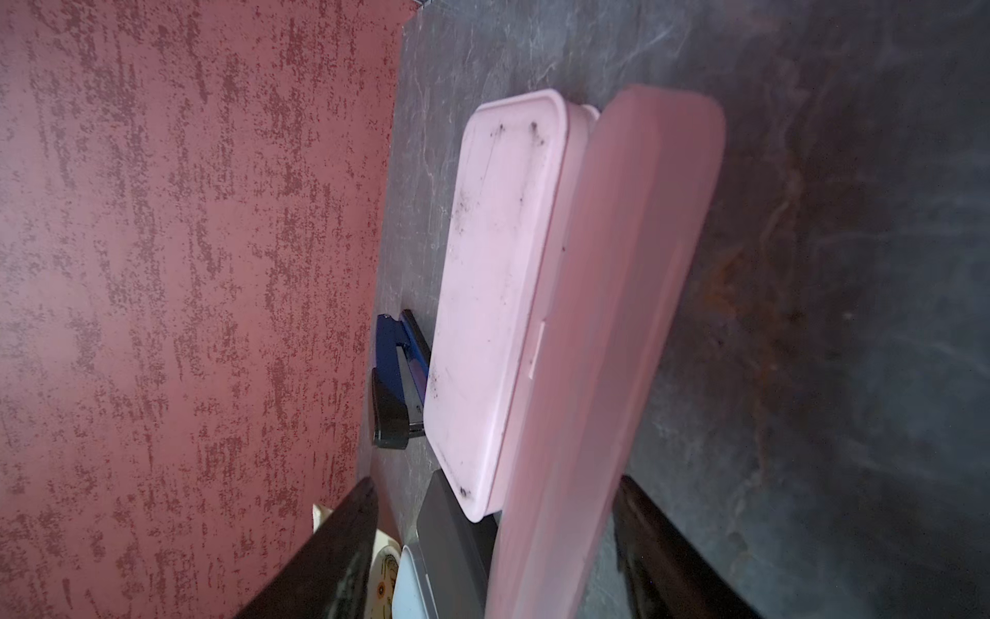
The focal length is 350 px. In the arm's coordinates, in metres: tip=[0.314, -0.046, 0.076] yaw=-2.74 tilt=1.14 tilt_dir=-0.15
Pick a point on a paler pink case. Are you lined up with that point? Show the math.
Paler pink case: at (498, 269)
Spot straight below the gripper: (650, 457)
Offset right in the image ≈ -0.056 m
Offset up in the image ≈ 0.067 m
Image right, in the arm's axes = (cos(yaw), sin(yaw)) = (cos(-2.74), sin(-2.74)) = (-0.920, -0.391)
Image up, in the arm's axes = (-sin(yaw), cos(yaw)) = (0.391, -0.920)
Move = offset right × image right + offset up × image up = -0.056 × (-0.920, -0.391) + 0.067 × (0.391, -0.920) = (0.078, -0.040) m
Target = tip + move = (0.314, -0.046) + (0.078, -0.040) = (0.392, -0.086) m
Distance to move = √(0.078² + (-0.040)²) = 0.088 m
Lined up (within 0.02 m)? 0.088 ≥ 0.02, so no
